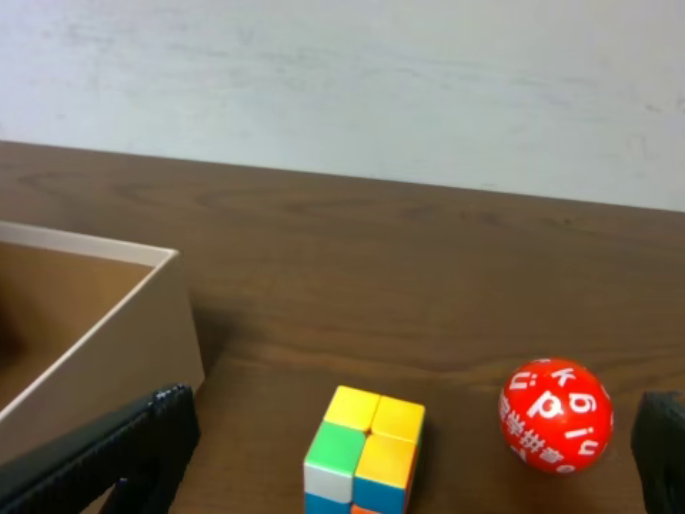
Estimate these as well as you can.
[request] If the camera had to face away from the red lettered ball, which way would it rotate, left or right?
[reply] left
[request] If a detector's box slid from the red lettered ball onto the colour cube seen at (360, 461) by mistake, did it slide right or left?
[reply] left
